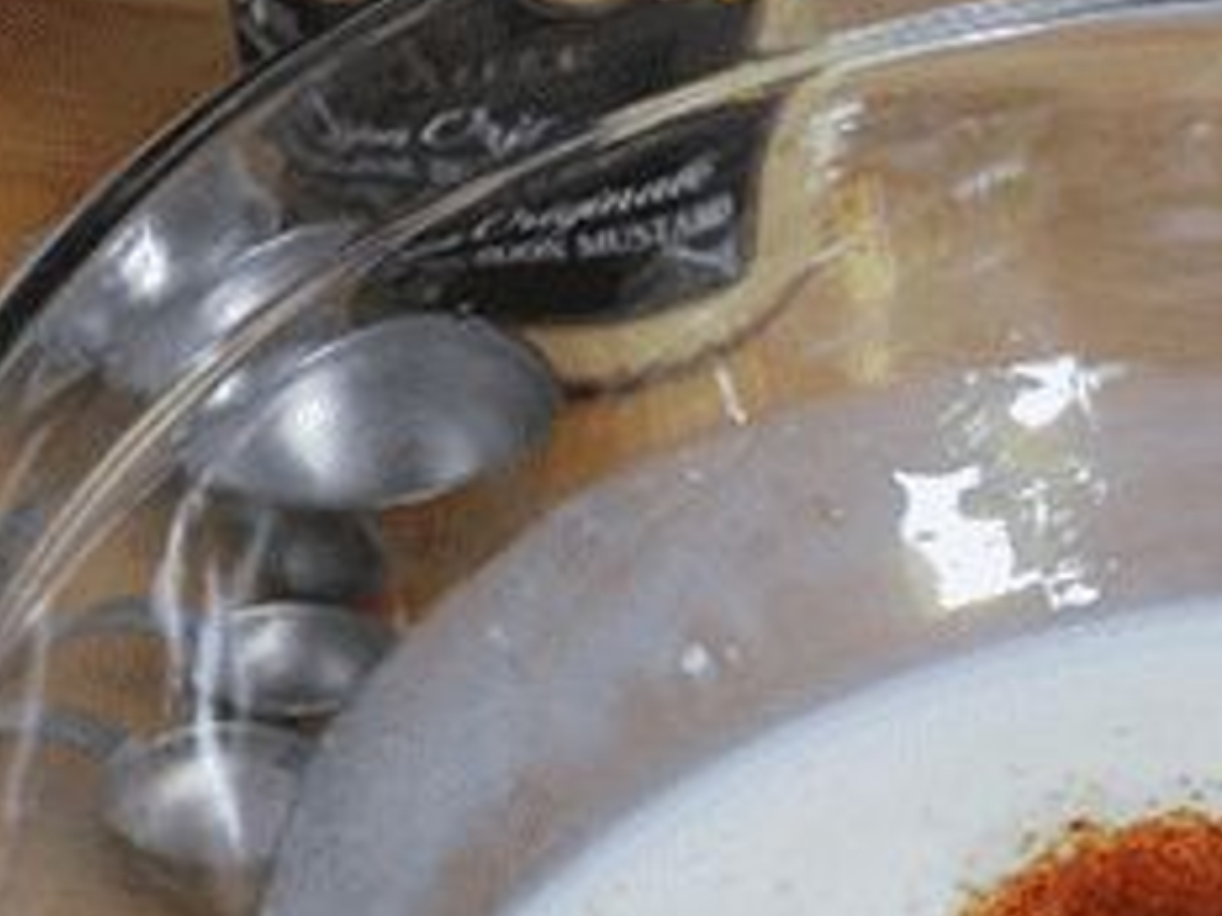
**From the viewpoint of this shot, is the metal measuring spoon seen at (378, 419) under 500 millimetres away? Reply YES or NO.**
NO

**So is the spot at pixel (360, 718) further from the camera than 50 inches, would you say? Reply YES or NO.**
NO

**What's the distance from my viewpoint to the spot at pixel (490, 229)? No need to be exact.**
The depth is 73 centimetres.

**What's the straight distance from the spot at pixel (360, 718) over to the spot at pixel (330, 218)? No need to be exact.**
Estimated: 5 centimetres.

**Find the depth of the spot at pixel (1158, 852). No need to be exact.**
Estimated at 71 centimetres.

